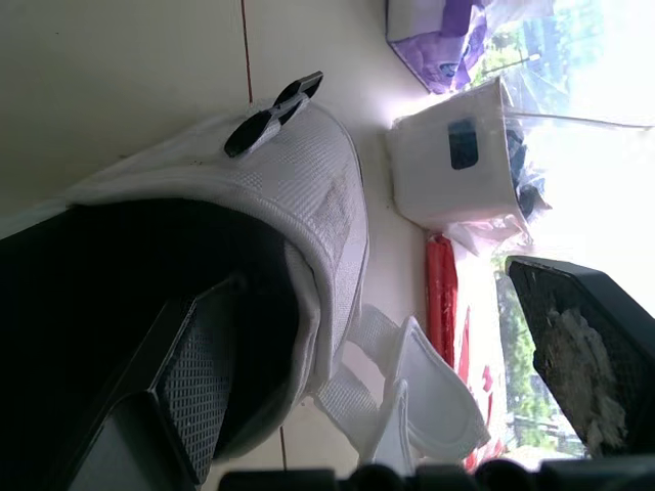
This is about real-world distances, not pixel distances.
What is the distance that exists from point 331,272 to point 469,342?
17.12 inches

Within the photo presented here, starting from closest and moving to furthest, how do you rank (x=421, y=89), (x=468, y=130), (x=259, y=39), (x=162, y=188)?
(x=162, y=188)
(x=259, y=39)
(x=468, y=130)
(x=421, y=89)

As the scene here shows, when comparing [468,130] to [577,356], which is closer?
[577,356]

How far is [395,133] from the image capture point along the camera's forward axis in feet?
1.215

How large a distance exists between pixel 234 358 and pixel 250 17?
17.9cm

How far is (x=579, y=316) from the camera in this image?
7.0cm

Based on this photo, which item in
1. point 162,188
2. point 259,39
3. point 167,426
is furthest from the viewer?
point 259,39

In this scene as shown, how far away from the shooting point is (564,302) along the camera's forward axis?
0.245ft

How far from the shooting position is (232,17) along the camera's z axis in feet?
0.626

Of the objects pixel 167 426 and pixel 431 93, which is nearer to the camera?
pixel 167 426

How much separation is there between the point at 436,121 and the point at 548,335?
0.986 ft

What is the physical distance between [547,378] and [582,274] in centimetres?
2.4

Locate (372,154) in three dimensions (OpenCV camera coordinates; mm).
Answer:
(36, -82, 352)

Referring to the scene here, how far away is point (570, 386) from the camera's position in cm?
7.3

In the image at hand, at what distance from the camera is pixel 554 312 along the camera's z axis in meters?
0.079

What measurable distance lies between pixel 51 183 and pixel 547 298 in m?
0.128

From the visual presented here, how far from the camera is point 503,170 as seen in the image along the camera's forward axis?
326 millimetres

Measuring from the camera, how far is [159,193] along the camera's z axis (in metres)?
0.086

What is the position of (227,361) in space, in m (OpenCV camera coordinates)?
(-0.024, 0.027, 0.093)

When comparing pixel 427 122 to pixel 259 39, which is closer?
pixel 259 39

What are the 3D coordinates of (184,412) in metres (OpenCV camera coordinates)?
(-0.025, 0.028, 0.067)

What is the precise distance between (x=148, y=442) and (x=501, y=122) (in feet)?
1.100

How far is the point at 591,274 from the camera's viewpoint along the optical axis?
74 mm
